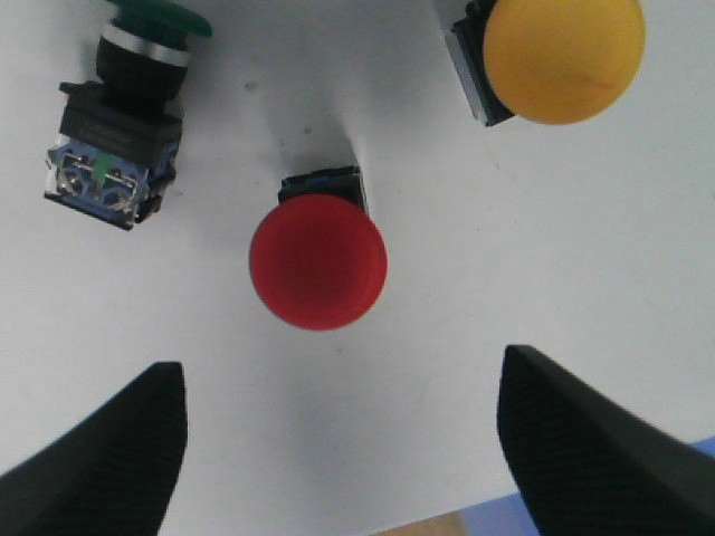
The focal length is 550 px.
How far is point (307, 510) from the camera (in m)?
0.256
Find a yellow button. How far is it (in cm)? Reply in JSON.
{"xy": [562, 58], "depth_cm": 13.3}
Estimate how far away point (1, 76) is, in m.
0.215
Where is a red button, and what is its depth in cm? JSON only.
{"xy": [318, 256], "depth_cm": 14.7}
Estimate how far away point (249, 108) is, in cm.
21.2
